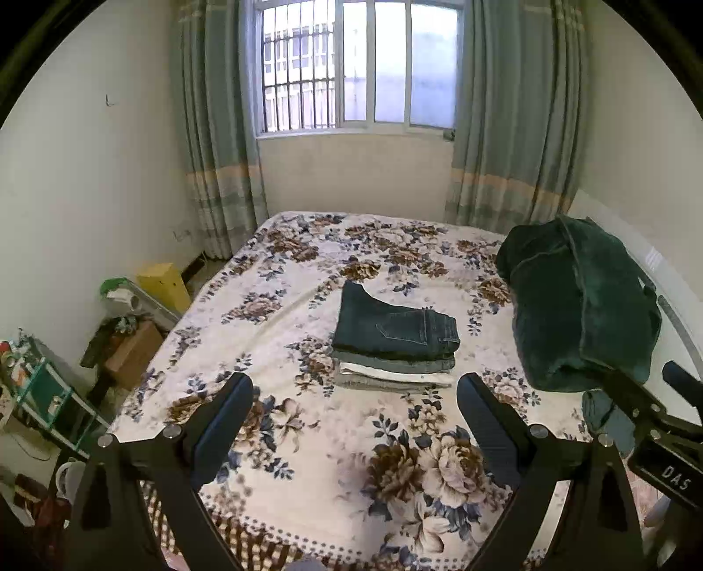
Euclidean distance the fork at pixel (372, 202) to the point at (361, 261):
Not visible
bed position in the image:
(272, 308)
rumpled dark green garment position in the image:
(580, 302)
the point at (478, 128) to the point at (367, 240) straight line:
0.945 m
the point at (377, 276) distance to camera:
1.098 m
